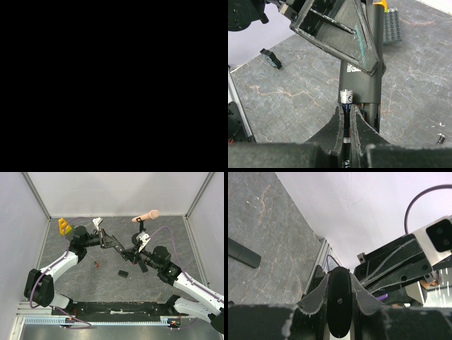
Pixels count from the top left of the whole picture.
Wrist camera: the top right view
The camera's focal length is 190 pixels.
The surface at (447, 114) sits 40.3 centimetres from the camera.
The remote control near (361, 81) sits 15.4 centimetres from the camera.
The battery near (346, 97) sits 14.1 centimetres from the camera.
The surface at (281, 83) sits 58.3 centimetres from the camera.
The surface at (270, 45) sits 74.0 centimetres from the camera.
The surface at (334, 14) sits 17.5 centimetres from the camera.
